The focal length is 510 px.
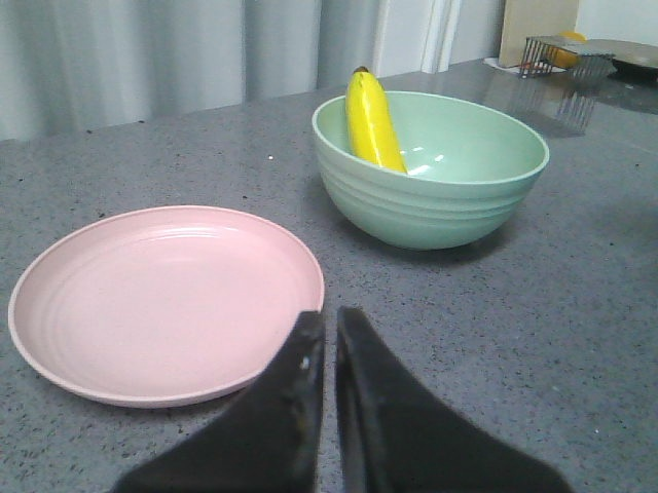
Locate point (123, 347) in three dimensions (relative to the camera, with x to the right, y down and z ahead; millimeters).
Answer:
(-128, 76, 317)

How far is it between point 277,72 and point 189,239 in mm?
432

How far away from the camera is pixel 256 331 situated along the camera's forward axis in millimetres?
340

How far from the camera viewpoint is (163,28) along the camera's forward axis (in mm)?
628

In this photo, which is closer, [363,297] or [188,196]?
[363,297]

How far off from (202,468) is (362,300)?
333 millimetres

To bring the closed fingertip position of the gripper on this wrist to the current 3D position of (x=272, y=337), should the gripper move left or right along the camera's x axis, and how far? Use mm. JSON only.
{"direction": "left", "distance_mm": 37}

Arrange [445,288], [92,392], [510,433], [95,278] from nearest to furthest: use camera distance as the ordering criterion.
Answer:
[92,392], [510,433], [95,278], [445,288]

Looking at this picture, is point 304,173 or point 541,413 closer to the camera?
point 541,413

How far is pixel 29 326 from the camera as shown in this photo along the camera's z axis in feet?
0.997

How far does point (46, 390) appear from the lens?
0.952 ft

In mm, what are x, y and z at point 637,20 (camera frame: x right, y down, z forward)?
(630, -421, 1045)

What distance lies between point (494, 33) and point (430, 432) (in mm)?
1117

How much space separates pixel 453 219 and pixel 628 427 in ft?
0.544

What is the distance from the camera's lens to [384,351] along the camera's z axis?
90 mm

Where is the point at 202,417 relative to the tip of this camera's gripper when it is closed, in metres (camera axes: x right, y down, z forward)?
(-0.071, 0.074, 0.168)

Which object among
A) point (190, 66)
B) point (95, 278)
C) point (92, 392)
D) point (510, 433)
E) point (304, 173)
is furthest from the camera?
point (190, 66)

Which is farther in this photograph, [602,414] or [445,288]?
[445,288]

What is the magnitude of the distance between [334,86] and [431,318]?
1.786 feet

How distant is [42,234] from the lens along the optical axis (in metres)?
0.415

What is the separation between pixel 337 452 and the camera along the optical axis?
0.913 ft

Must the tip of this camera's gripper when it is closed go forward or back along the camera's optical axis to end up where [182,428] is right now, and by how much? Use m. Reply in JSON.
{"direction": "forward", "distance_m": 0.161}

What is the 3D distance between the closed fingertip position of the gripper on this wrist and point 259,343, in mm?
222

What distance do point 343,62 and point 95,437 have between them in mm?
702

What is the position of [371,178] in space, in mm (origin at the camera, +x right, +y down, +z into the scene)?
(30, -34, 358)

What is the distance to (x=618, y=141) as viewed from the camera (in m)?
0.737

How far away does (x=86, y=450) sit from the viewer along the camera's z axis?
26.3cm
